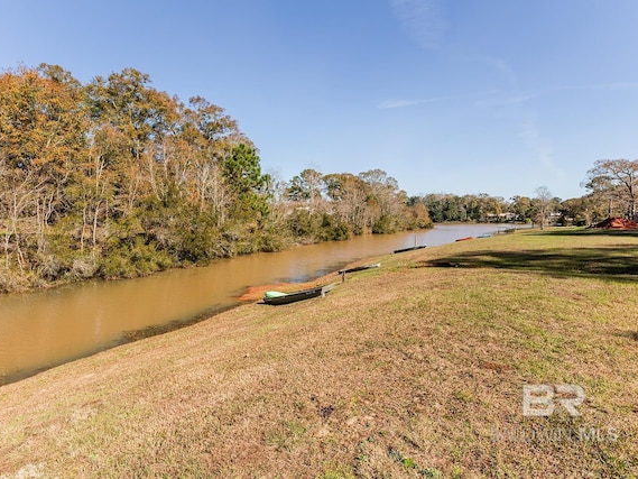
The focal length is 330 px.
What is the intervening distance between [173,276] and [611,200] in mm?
53228

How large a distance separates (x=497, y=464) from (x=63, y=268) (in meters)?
25.2

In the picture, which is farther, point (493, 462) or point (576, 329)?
point (576, 329)

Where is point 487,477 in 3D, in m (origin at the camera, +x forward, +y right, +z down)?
(2.62, 1.32, 1.87)

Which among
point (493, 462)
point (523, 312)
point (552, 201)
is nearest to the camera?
point (493, 462)

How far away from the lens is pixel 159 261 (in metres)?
25.1

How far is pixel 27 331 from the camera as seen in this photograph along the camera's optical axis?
12.4m

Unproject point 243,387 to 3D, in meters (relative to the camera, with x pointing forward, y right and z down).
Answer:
(4.72, -1.10, 2.16)

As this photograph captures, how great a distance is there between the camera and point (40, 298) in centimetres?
1700

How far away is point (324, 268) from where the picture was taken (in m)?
26.6

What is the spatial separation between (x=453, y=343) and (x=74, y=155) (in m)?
27.8

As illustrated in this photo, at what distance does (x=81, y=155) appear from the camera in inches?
911

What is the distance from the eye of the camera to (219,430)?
147 inches

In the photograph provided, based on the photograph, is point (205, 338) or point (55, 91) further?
point (55, 91)

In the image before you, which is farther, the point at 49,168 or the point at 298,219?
the point at 298,219

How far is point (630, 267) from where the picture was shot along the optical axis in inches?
377

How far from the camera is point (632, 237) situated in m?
18.9

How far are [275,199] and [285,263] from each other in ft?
56.8

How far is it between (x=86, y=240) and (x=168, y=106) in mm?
21039

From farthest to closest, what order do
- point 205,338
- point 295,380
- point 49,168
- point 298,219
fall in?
point 298,219
point 49,168
point 205,338
point 295,380

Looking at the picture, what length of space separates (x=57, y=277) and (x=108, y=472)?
2227 centimetres

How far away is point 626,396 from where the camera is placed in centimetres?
336

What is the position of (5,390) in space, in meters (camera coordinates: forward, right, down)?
(7.23, -7.21, 3.47)
